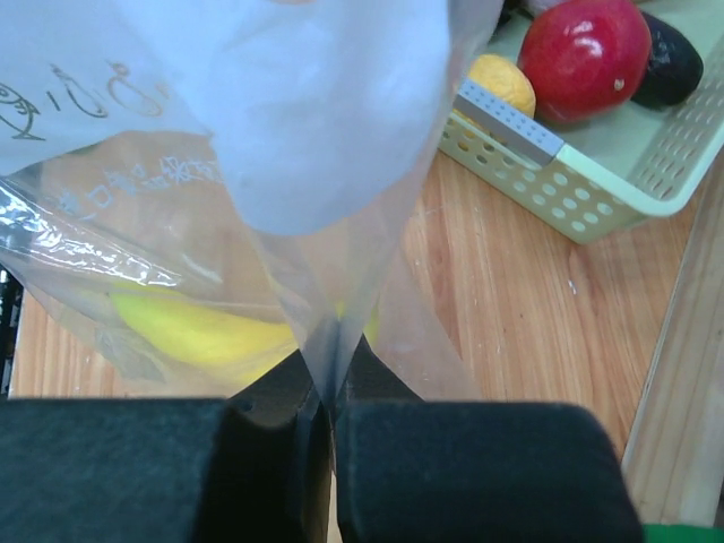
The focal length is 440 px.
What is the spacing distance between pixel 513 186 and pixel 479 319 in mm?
89

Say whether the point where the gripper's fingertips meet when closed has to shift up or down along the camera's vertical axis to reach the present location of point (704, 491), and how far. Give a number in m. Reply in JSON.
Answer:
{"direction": "down", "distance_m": 0.087}

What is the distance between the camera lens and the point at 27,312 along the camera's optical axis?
0.271 meters

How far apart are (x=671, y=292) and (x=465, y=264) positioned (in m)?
0.139

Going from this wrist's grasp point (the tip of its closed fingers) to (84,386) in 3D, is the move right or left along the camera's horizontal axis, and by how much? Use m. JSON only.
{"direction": "left", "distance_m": 0.158}

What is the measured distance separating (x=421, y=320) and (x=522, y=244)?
0.087 meters

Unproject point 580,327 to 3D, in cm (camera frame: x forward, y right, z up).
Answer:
(28.1, 14.3, -3.8)

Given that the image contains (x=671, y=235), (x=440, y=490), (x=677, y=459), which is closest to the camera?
(x=440, y=490)

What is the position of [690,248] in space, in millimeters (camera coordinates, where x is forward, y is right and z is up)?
(293, 223, 14)

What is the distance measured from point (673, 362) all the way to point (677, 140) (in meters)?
0.136

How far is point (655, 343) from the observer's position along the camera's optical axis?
280 mm

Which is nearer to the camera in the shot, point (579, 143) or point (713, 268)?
point (713, 268)

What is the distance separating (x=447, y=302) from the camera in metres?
0.282

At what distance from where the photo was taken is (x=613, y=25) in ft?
0.831

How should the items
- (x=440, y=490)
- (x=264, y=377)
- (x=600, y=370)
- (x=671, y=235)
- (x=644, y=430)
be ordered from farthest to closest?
1. (x=671, y=235)
2. (x=600, y=370)
3. (x=644, y=430)
4. (x=264, y=377)
5. (x=440, y=490)

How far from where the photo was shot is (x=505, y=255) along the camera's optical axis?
29.2 centimetres

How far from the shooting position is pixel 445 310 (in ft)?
0.922

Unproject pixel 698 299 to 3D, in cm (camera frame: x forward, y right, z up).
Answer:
(26.2, 20.5, -1.8)

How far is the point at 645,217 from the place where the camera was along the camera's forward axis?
22.2 cm

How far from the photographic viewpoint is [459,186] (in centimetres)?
30.5

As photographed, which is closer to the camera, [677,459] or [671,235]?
[677,459]

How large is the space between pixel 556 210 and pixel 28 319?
0.335 m

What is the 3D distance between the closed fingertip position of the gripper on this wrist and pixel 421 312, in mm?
138

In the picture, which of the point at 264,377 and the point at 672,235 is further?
the point at 672,235

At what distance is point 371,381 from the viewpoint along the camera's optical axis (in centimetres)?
8.8

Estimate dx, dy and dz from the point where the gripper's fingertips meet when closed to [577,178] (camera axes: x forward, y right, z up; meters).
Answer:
(0.078, 0.120, 0.067)

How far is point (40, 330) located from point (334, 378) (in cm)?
26.2
